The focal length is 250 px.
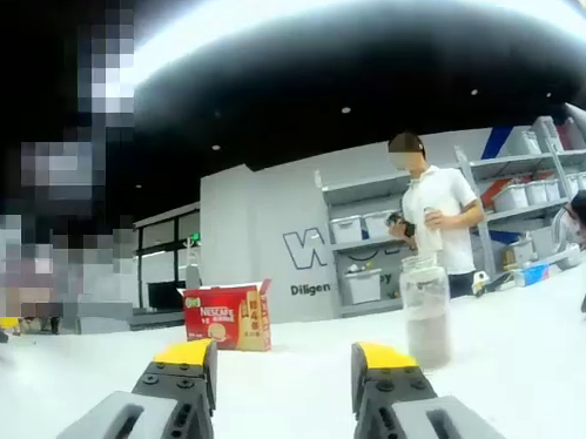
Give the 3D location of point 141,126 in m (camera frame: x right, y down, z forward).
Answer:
(-1.642, -1.043, 2.212)

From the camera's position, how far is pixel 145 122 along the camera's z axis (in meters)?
2.18

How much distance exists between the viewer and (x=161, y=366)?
0.07 meters

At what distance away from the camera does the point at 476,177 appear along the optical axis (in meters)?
2.28

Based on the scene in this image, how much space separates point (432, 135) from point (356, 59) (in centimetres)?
158.3

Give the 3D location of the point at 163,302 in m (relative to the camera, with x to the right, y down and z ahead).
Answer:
(-2.050, 1.308, 3.411)

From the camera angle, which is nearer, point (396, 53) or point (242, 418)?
point (242, 418)

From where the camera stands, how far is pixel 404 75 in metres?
2.02

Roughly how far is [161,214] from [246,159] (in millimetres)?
2270

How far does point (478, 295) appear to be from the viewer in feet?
2.38

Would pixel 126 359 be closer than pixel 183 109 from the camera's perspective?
Yes

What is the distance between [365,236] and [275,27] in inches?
79.36

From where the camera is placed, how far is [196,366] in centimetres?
7.6

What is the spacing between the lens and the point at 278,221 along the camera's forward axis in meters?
3.07

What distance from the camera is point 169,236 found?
4.09 m

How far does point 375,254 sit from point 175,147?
8.660ft

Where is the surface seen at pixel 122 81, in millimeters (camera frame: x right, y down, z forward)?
(-1370, -1150, 1436)

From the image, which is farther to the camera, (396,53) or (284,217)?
(284,217)

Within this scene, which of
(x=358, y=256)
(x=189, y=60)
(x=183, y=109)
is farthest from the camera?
(x=358, y=256)

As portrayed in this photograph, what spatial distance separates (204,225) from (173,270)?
4.638 ft

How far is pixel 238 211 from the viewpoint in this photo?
3086mm

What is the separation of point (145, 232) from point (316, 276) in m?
3.56

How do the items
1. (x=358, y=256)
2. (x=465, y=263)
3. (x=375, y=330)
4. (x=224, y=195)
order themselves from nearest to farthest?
1. (x=375, y=330)
2. (x=465, y=263)
3. (x=358, y=256)
4. (x=224, y=195)
